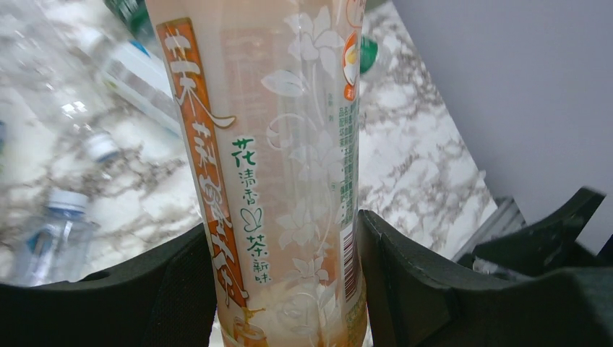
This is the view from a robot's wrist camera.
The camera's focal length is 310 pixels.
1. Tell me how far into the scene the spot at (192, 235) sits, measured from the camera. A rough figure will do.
4 inches
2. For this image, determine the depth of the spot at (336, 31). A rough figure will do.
3 inches
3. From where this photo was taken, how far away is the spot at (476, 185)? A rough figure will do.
27 inches
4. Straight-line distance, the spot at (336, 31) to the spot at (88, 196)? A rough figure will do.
15 inches
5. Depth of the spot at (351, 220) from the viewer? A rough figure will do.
4 inches
